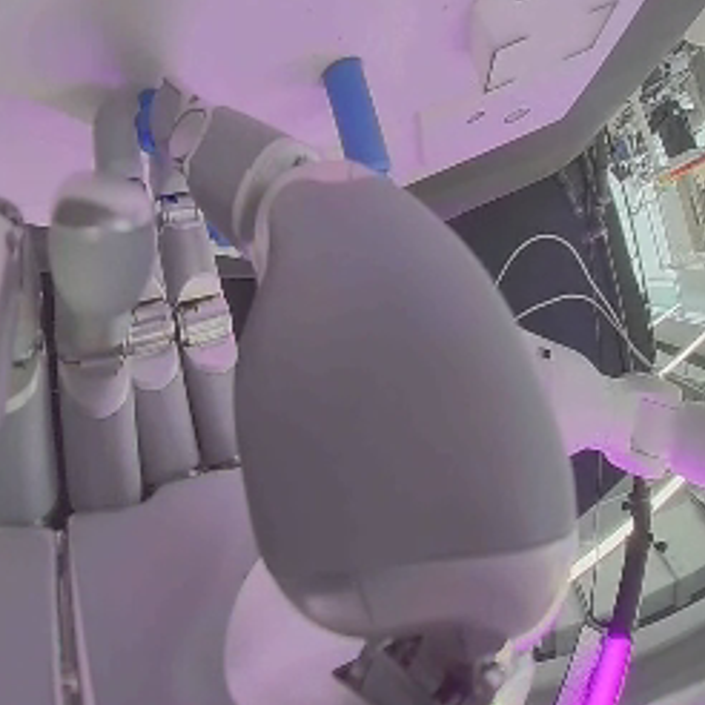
Identify whichever of pixel (514, 282) and pixel (408, 124) lies farther from the camera.
a) pixel (408, 124)
b) pixel (514, 282)
b) pixel (514, 282)
Tell me by how much pixel (471, 38) is farther from the camera than pixel (147, 67).
a) 5.2 cm
b) 10.2 cm
c) 19.9 cm
a) 5.2 cm
What's the spatial distance between pixel (61, 136) and pixel (331, 50)?
a) 12.4 cm
b) 4.3 cm
c) 2.5 cm
d) 7.3 cm
a) 12.4 cm
From this vantage point, how far off is pixel (61, 136)?
a) 12.1 cm
b) 29.0 cm
c) 18.7 cm
d) 7.8 cm
a) 12.1 cm
